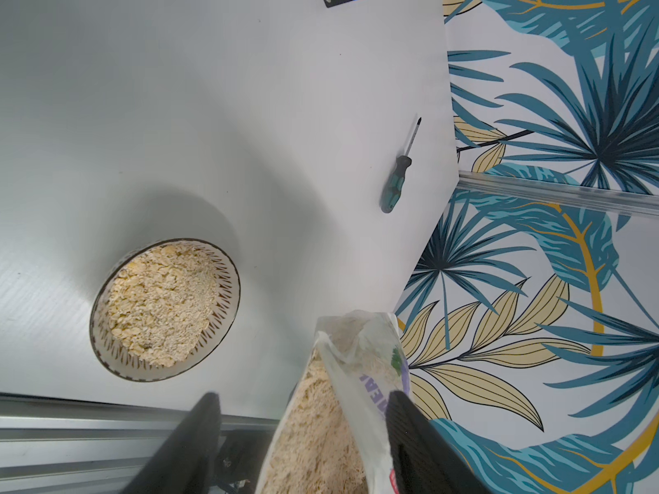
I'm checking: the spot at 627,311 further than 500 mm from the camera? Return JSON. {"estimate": true}
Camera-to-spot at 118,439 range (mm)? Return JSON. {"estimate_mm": 258}
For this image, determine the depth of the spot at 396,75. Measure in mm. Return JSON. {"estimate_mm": 453}
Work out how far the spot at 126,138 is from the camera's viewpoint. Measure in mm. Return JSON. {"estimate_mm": 198}
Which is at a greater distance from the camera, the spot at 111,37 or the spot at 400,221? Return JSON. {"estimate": "spot at 400,221"}
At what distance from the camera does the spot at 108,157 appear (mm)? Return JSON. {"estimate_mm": 192}
